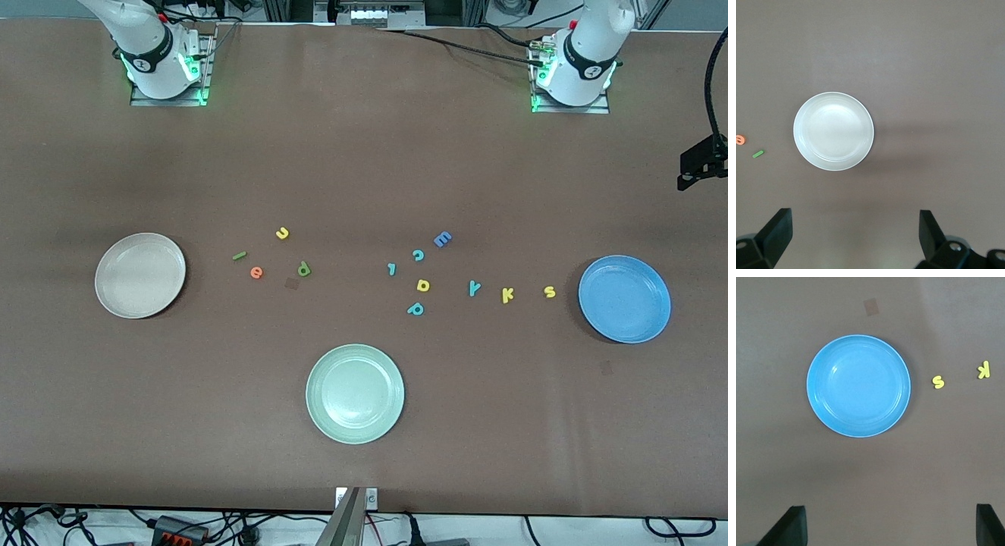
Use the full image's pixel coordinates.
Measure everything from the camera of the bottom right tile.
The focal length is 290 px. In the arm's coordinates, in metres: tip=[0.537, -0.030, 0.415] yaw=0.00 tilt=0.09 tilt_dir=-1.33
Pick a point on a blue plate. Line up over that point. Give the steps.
Blue plate: at (858, 385)
Spot straight below the gripper: (901, 397)
Error right in the image ≈ -0.085 m
Error up in the image ≈ 0.024 m
Image right, in the arm's axes = (cos(yaw), sin(yaw)) = (cos(0.00), sin(0.00)) = (1.000, 0.000)
Image up, in the arm's axes = (-sin(yaw), cos(yaw)) = (0.000, 1.000)
Move = error right × image right + error up × image up = -0.085 × (1.000, 0.000) + 0.024 × (0.000, 1.000) = (-0.085, 0.024) m
Goal = tip + move = (0.537, -0.030) + (-0.085, 0.024) = (0.452, -0.006) m
Distance to move = √((-0.085)² + 0.024²) = 0.088 m
Already lined up (within 0.02 m)? 0.088 ≥ 0.02, so no
